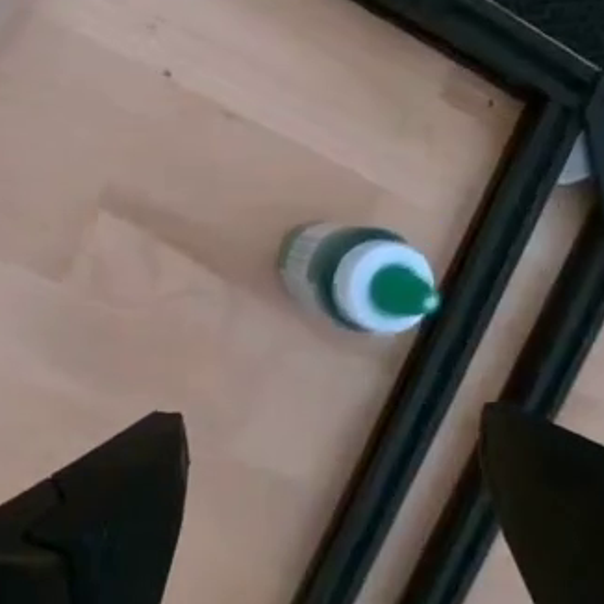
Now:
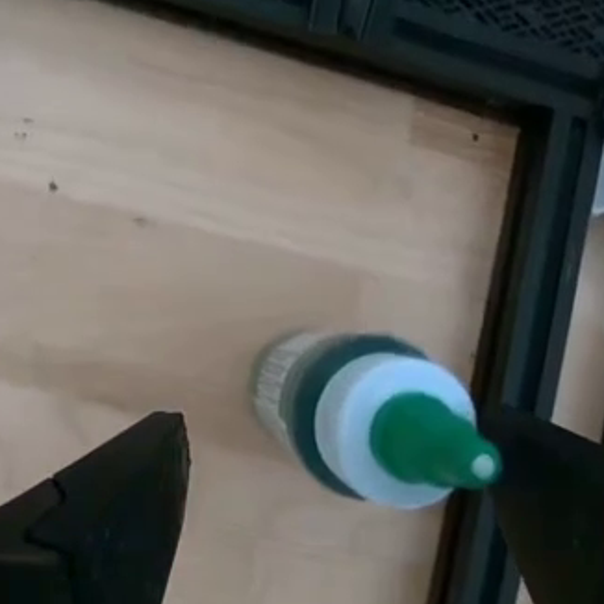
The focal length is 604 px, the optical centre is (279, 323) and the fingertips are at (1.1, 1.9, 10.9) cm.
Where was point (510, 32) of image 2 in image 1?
[538, 28]
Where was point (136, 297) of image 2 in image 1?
[212, 172]
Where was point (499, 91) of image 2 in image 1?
[515, 74]
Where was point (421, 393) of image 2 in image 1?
[406, 267]
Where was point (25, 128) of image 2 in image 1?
[155, 22]
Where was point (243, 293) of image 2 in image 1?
[291, 185]
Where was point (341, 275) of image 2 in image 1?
[365, 187]
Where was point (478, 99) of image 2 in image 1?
[499, 75]
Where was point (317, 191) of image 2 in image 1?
[362, 119]
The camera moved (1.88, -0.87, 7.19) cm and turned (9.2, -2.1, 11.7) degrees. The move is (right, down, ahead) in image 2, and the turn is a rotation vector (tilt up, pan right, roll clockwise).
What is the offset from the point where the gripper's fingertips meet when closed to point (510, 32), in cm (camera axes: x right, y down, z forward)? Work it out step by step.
Same point in image 1: (538, 28)
Lens distortion: small
Without the rotation = (538, 28) rotated by (-9.2, 2.1, -11.7) degrees = (493, 92)
Shift in y = 92 − 32 = 60 px
Pixels from centre = 92 − 323 = -231 px
Depth = (focal length × move down − pixels from centre × move ahead) / shift = (604 × (-0.87) − (-231) × 7.19) / 60 = (-525.48 − (-1660.89)) / 60 = 1135.41 / 60 = 18.9 cm
Right of the camera ≈ 7.4 cm
Down from the camera ≈ -9.3 cm
Offset = (right, down, depth) − fingertips = (7.4, -9.3, 18.9) − (1.1, 1.9, 10.9) = (6.3, -11.2, 8.0) cm
Would the fingertips close on that exact spot? no
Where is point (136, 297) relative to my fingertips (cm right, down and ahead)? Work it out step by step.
Same point in image 1: (212, 172)
Lens distortion: small
Without the rotation = (212, 172) rotated by (-9.2, 2.1, -11.7) degrees = (217, 286)
Shift in x = 217 − 136 = 81 px
Pixels from centre = 217 − 279 = -62 px
Depth = (focal length × move right − pixels from centre × move ahead) / shift = (604 × 1.88 − (-62) × 7.19) / 81 = (1135.52 − (-445.78)) / 81 = 1581.3 / 81 = 19.5 cm
Right of the camera = (x − centre x) × depth / focal length = (136 − 279) × 19.5 / 604 = -4.6 cm
Down from the camera = (y − centre y) × depth / focal length = (297 − 323) × 19.5 / 604 = -0.8 cm
Offset = (right, down, depth) − fingertips = (-4.6, -0.8, 19.5) − (1.1, 1.9, 10.9) = (-5.7, -2.7, 8.6) cm
Would the fingertips close on that exact spot? no
